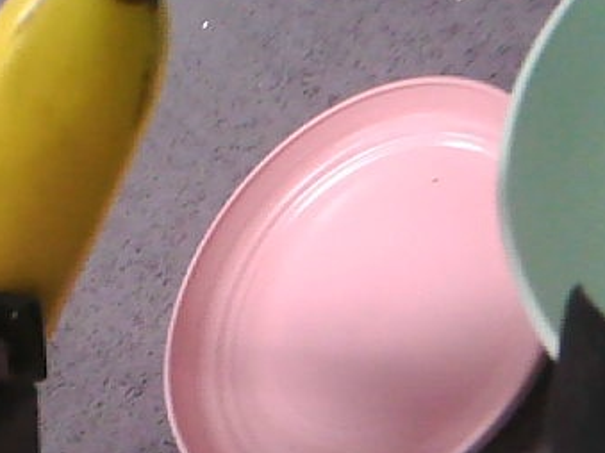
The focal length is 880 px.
Please tell me the depth of the spot at pixel (489, 421) as seen from the camera. A rough figure will do.
About 28 centimetres.
Now find how far the spot at pixel (489, 421) is from the spot at pixel (124, 416). A rough figure will do.
~22 centimetres
So how far away from us is the spot at pixel (411, 432) in this picture? A rough figure will do.
I'd estimate 33 centimetres.
At what distance from the camera does the spot at pixel (84, 227) appear? A rough figure will do.
Close to 18 centimetres.
From this vantage point, how far off is the spot at pixel (124, 416)? A rough figure will do.
Maybe 44 centimetres.
The spot at pixel (154, 386) or the spot at pixel (8, 79): which one is farther away from the camera?
Farther: the spot at pixel (154, 386)
